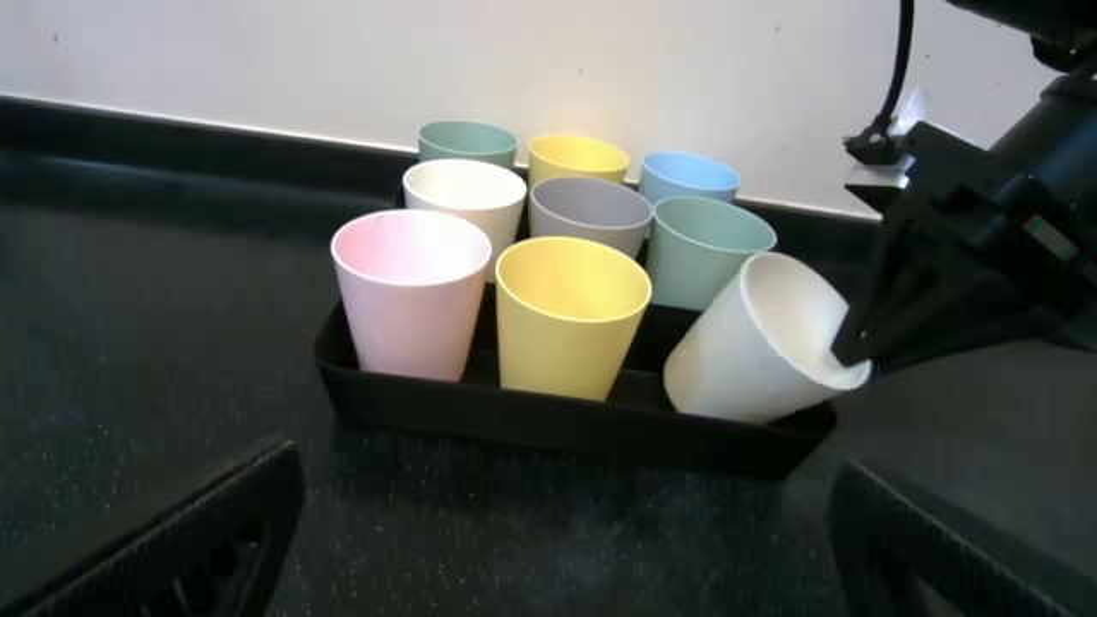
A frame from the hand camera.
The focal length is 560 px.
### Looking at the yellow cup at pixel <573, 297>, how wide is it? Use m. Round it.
0.07

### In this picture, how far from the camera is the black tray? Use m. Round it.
0.28

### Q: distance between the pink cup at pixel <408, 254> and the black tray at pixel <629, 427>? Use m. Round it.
0.15

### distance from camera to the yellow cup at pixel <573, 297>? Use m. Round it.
0.32

